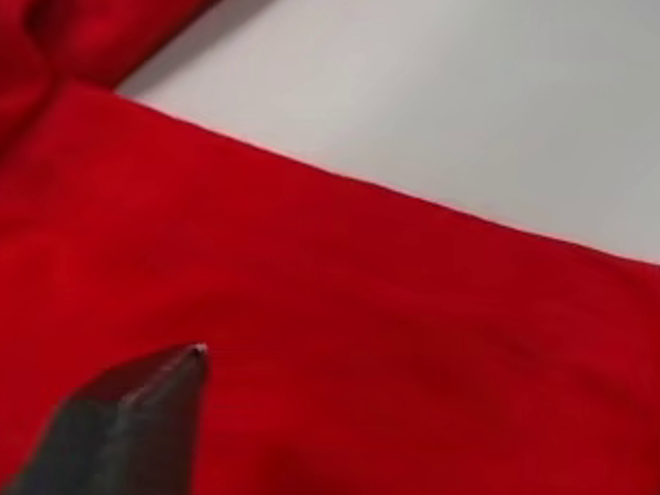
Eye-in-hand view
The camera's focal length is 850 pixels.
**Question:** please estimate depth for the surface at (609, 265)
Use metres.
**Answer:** 0.105 metres

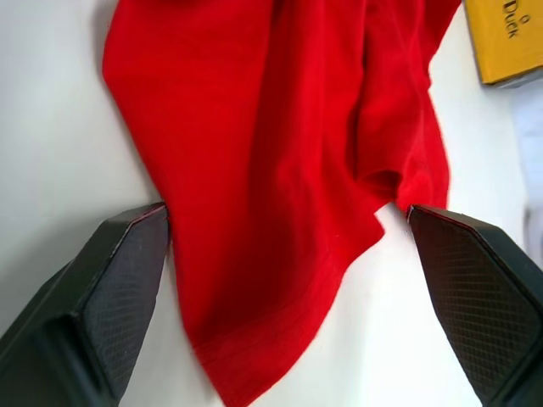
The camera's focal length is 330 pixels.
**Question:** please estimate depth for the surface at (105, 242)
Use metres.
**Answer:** 0.066 metres

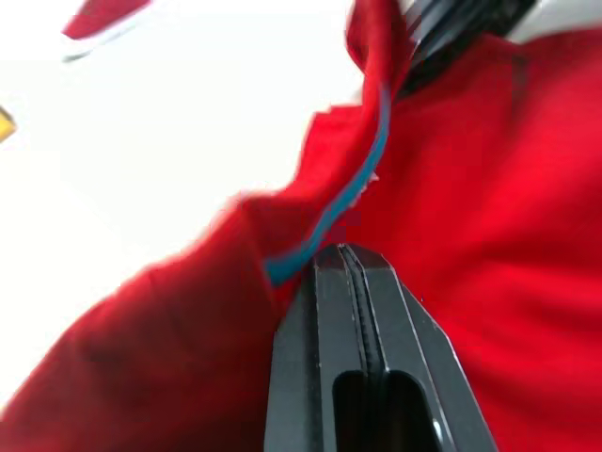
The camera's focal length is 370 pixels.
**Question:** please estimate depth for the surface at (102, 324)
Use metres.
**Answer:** 0.073 metres

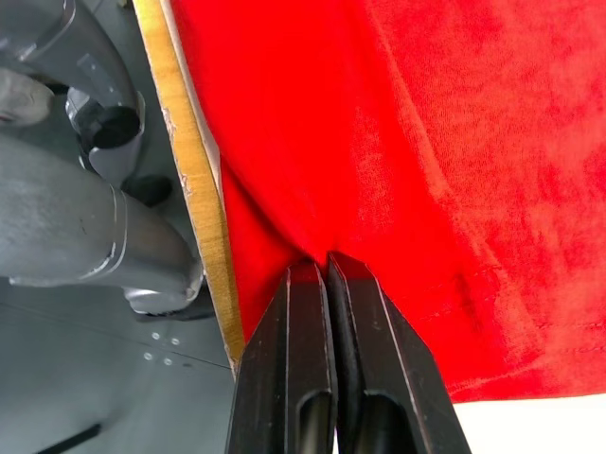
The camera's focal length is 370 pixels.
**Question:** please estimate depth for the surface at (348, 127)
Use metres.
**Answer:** 0.111 metres

